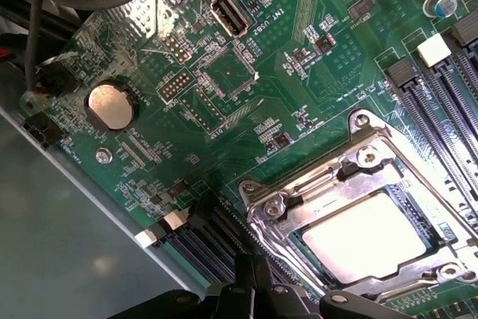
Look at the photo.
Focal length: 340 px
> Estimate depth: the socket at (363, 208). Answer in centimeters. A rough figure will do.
Its depth is about 14 cm.
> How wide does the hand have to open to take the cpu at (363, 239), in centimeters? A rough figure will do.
4 cm, roughly.
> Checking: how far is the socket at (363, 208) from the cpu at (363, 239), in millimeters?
It comes to 16 mm.
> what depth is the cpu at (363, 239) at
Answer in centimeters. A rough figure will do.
Depth: 15 cm.
